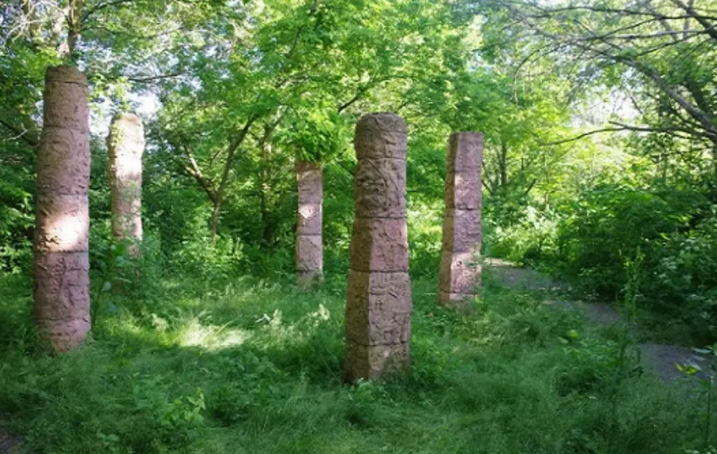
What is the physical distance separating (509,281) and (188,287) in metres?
6.61

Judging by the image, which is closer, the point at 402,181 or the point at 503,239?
the point at 402,181

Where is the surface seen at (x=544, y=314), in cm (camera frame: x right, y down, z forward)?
(279, 131, 796)

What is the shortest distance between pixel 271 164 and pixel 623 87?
8.60m

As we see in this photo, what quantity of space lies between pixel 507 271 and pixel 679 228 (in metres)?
4.07

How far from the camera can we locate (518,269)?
13.2 meters

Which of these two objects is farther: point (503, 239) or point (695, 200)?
point (503, 239)

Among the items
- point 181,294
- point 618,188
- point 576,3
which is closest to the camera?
point 576,3

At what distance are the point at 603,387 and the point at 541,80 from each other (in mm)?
4386

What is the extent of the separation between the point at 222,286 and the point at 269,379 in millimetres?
5196

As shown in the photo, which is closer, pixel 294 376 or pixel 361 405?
pixel 361 405

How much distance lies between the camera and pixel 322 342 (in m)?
5.96

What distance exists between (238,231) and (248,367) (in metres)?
8.52

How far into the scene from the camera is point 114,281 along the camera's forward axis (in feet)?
28.6

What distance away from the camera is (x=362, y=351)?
5.41 metres

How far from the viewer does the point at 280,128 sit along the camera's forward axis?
10054 mm

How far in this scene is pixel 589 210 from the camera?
11.6 m

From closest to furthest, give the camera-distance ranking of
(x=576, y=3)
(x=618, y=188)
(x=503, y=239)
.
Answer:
(x=576, y=3) < (x=618, y=188) < (x=503, y=239)

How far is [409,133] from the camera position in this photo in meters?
12.5

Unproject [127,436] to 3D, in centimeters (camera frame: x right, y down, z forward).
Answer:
(-159, 145, 366)

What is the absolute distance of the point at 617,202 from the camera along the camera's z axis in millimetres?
10363

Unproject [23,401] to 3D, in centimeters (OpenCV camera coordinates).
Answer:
(-279, 145, 440)

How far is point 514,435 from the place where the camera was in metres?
4.01
